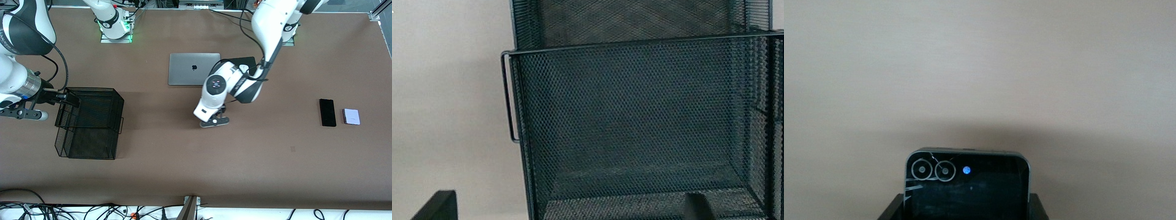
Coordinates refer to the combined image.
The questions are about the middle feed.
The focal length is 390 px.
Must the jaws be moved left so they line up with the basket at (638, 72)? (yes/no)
no
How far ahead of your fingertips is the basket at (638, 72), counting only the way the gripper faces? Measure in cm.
Estimated 33.3 cm.
